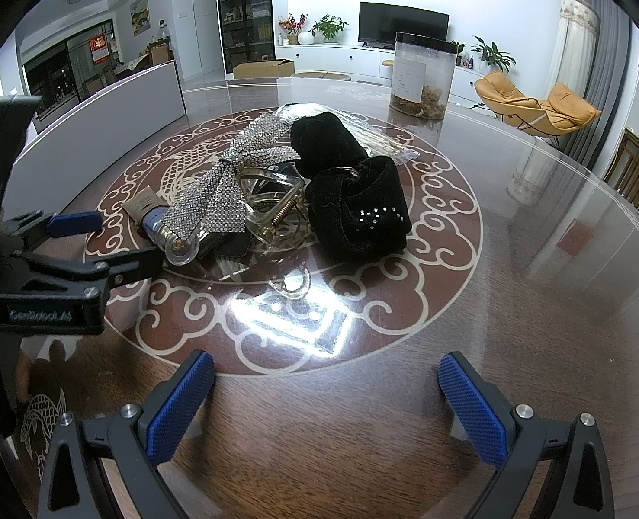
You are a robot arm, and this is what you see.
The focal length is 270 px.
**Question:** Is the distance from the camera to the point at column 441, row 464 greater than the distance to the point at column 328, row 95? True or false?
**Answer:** false

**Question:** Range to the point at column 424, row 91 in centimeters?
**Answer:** approximately 29.6cm

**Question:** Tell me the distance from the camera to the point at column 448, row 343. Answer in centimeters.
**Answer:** approximately 12.4cm

